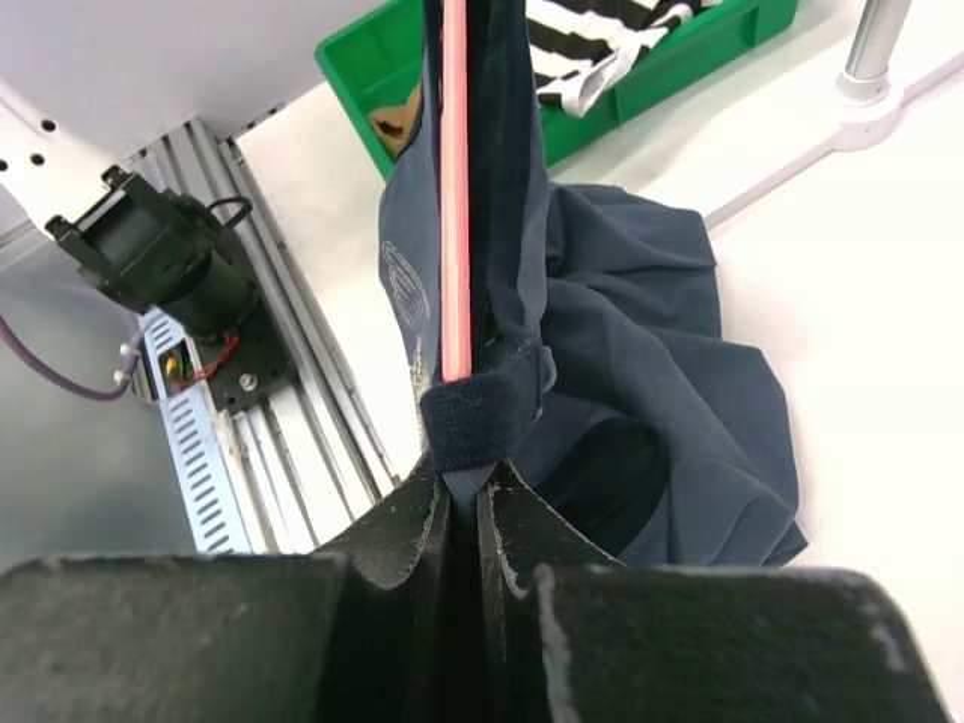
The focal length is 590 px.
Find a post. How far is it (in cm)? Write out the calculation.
Position in the image: (862, 82)
Opposite edges: (852, 44), (890, 54)
Apparent span = √((890 - 852)² + (54 - 44)²) = 39 px
Physical span ≈ 2.3 cm
Distance = focal length · physical span / apparent span = 590 · 2.3 / 39 = 34.8 cm
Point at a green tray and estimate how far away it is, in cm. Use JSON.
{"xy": [369, 61], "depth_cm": 57.4}
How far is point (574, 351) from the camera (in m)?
0.342
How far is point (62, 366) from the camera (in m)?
0.549
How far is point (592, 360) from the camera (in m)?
0.333
